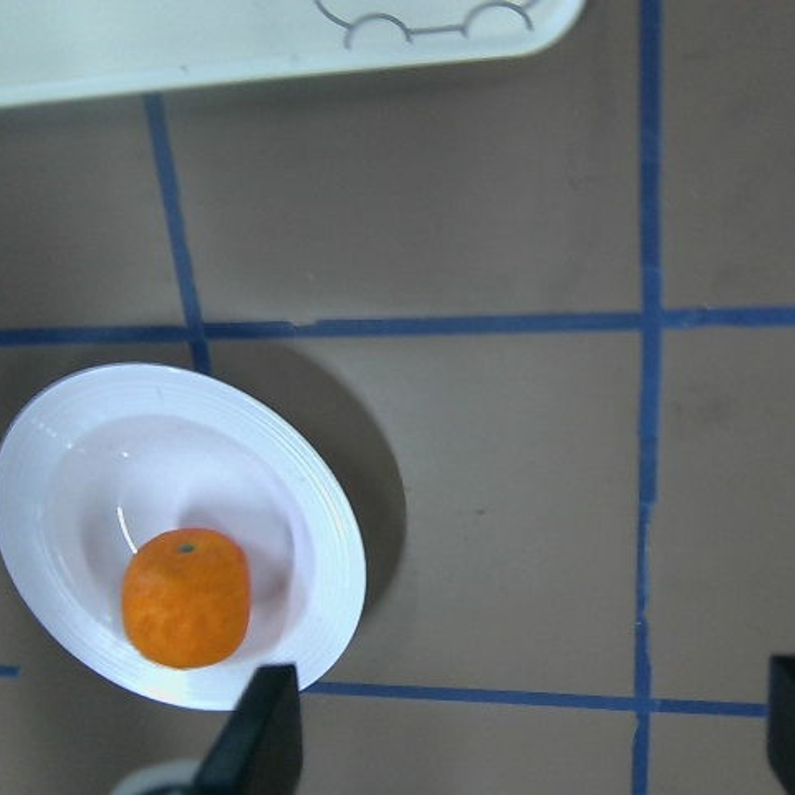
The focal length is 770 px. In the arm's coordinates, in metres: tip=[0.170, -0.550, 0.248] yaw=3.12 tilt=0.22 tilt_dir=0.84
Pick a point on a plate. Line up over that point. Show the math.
Plate: at (125, 454)
Where the gripper would land: (565, 373)
Offset right in the image ≈ -0.248 m
Offset up in the image ≈ -0.046 m
Image right, in the arm's axes = (cos(yaw), sin(yaw)) = (cos(3.12), sin(3.12)) = (-1.000, 0.022)
Image up, in the arm's axes = (-sin(yaw), cos(yaw)) = (-0.022, -1.000)
Move = offset right · image right + offset up · image up = -0.248 · (-1.000, 0.022) + (-0.046) · (-0.022, -1.000) = (0.249, 0.041) m
New position = tip + move = (0.170, -0.550) + (0.249, 0.041) = (0.419, -0.509) m
Length of the move = √(0.249² + 0.041²) = 0.252 m
Lined up already (within 0.02 m)? 0.252 ≥ 0.02, so no
